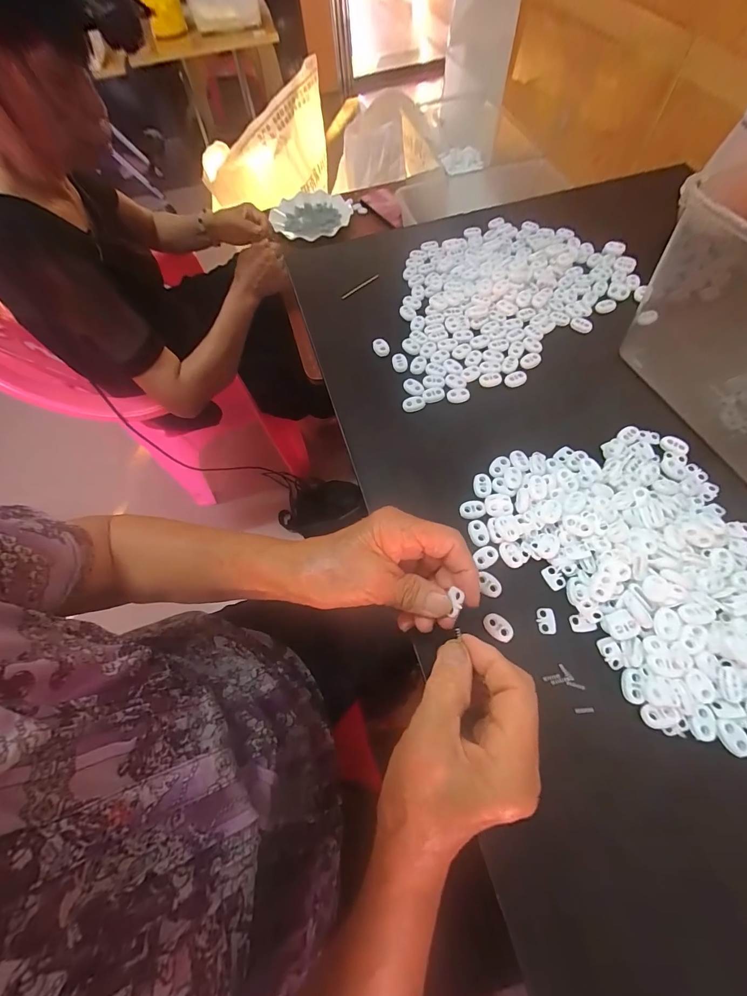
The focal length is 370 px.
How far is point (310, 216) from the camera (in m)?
0.875
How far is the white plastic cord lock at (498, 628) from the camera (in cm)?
27.6
